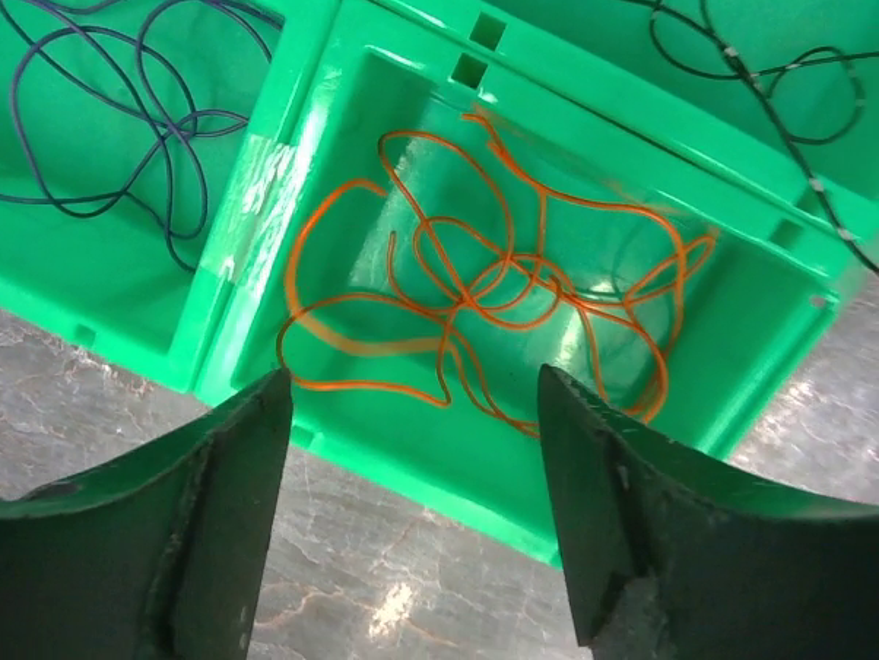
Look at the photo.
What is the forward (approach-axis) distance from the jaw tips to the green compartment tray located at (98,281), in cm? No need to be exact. 5 centimetres
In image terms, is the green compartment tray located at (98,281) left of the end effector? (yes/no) Yes
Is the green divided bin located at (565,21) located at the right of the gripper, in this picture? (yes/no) Yes
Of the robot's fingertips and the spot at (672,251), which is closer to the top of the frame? The spot at (672,251)
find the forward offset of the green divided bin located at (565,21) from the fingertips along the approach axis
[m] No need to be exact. 0.12 metres
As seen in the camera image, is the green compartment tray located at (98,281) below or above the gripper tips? Above
